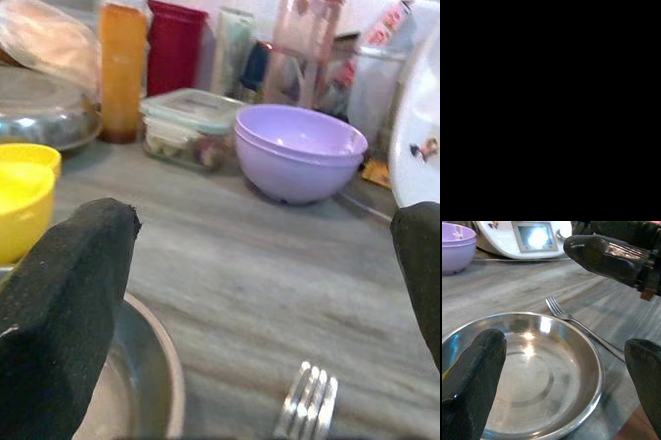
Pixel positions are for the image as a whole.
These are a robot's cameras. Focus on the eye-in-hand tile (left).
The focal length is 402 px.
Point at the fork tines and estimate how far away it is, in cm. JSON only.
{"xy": [309, 401], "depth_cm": 21.0}
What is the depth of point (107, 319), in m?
0.078
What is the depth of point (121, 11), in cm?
42.6
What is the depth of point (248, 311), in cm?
26.2
